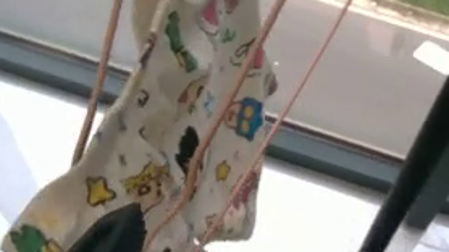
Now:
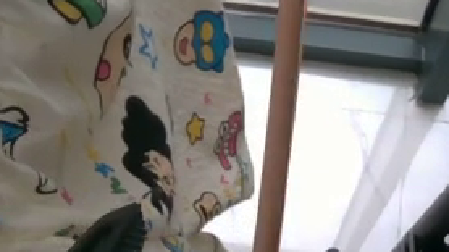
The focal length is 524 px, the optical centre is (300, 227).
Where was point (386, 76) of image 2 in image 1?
[379, 197]
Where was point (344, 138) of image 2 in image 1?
[334, 239]
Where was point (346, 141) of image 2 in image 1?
[335, 241]
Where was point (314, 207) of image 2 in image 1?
out of view
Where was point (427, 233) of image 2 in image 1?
out of view
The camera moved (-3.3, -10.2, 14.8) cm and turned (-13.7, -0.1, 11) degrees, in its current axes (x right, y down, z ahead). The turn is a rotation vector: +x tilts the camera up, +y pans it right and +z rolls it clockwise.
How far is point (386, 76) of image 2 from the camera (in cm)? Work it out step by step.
Match in image 1: (379, 197)
Lens distortion: small
Without the rotation = (379, 197) rotated by (13.7, 0.1, -11) degrees = (364, 52)
Shift in y = 52 - 76 = -24 px
Pixels from centre = 52 - 227 = -175 px
Depth = (focal length × move down - pixels from centre × move ahead) / shift = (524 × (-10.2) - (-175) × 14.8) / (-24) = (-5344.8 - (-2590)) / (-24) = -2754.8 / (-24) = 114.8 cm
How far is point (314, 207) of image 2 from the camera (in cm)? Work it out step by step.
Match in image 1: out of view, so can't triangulate
Estimated depth ≈ 103.2 cm
